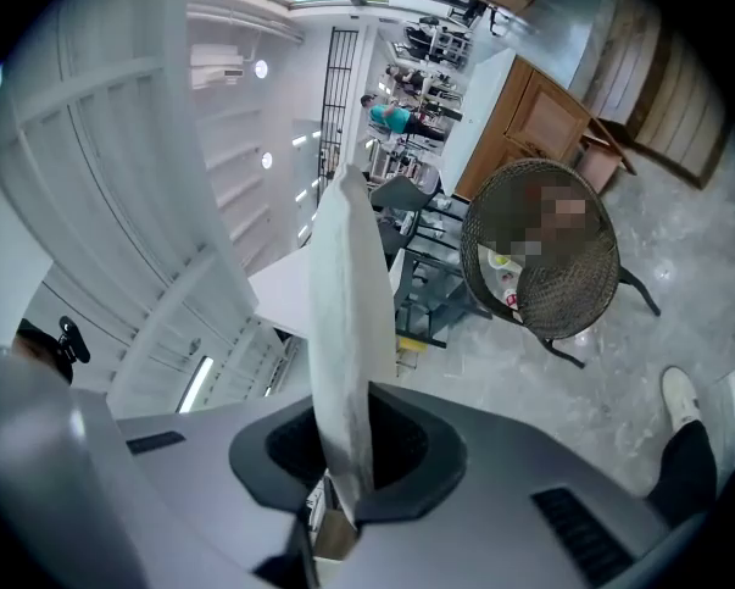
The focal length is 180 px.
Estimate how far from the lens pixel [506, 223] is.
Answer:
That's 61.1 centimeters.
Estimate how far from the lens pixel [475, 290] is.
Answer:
That's 68.3 centimeters.
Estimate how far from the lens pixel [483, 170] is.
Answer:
That's 56.0 centimeters.
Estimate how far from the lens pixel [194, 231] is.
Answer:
That's 150.4 centimeters.
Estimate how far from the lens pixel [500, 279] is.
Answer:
That's 122.6 centimeters.
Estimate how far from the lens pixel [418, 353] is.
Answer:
That's 237.8 centimeters.
